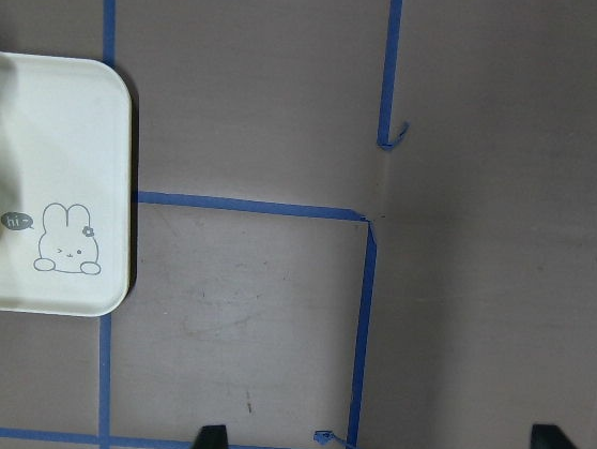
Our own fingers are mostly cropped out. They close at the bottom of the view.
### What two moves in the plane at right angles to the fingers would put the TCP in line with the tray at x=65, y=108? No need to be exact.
10 inches to the left; 6 inches up

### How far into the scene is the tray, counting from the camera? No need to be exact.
About 17 inches

